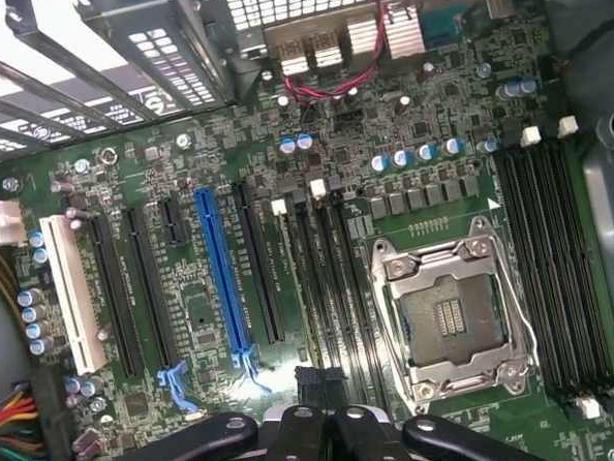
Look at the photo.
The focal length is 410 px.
Question: Could you estimate how far the motherboard located at 312,183 is from the camera?
A) 20.7cm
B) 12.9cm
Answer: A) 20.7cm

Question: Could you estimate how far the empty processor socket located at 450,319 is from the camera?
A) 15.9cm
B) 22.6cm
C) 11.1cm
Answer: B) 22.6cm

Question: Could you estimate how far the surface at 561,355 is from the camera?
A) 4.9cm
B) 10.5cm
C) 22.5cm
D) 48.5cm
Answer: C) 22.5cm

Question: Could you estimate how far the surface at 191,303 is from the camera?
A) 22.6cm
B) 37.5cm
C) 62.3cm
Answer: A) 22.6cm

Question: Could you estimate how far the surface at 388,139 is from the camera?
A) 97.9cm
B) 10.8cm
C) 22.6cm
D) 47.0cm
Answer: C) 22.6cm

